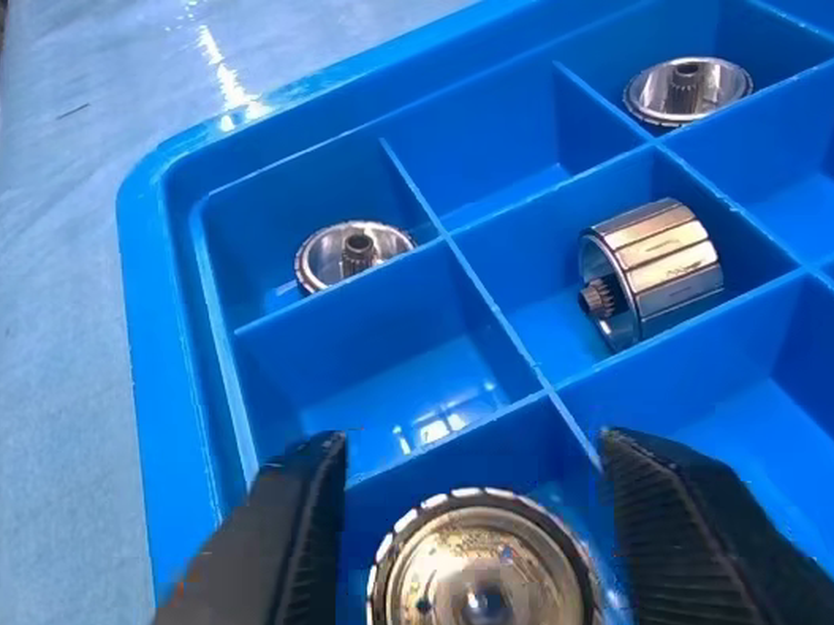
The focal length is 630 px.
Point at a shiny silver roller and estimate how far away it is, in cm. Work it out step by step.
Location: (483, 609)
Edges: (367, 613), (600, 613)
Size in pixels = 600 - 367 = 233 px
Actual size ≈ 3.9 cm
Depth = focal length * actual size / size in pixels = 630 * 3.9 / 233 = 10.5 cm
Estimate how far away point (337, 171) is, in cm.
18.6
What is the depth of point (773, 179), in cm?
17.4
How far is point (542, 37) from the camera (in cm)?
18.0
